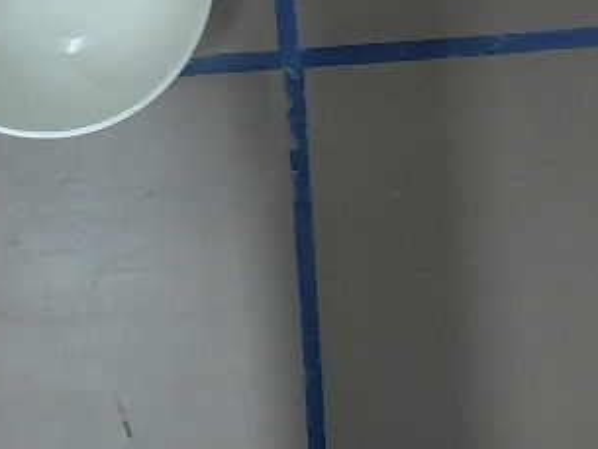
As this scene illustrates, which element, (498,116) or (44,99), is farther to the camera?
(498,116)

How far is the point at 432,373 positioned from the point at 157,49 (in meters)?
0.234

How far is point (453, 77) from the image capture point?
469 mm

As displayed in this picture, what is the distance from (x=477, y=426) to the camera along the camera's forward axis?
528 mm

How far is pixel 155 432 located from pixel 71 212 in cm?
13.4

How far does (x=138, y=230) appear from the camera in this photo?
48.2cm

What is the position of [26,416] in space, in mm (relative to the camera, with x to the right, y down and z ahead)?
(-151, 106, 508)

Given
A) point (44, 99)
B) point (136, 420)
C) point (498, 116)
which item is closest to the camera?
point (44, 99)

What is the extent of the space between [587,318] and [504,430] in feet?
0.257

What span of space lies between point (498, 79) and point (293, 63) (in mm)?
105

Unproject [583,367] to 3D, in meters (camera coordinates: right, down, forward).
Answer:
(0.156, 0.079, 0.523)

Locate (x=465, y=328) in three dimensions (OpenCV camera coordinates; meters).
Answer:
(0.090, 0.056, 0.511)

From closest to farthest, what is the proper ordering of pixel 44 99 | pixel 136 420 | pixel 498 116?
pixel 44 99 → pixel 498 116 → pixel 136 420

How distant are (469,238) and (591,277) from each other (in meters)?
0.071

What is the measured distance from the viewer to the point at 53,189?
47.2 cm

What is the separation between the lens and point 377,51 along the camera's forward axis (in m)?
0.462

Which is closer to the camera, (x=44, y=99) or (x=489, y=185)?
(x=44, y=99)

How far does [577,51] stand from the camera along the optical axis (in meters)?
0.469

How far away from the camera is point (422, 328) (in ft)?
1.669

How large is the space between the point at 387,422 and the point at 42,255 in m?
0.211

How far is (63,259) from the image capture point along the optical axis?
1.585 ft

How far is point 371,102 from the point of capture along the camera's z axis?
1.542 feet

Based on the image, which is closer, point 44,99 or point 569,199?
point 44,99
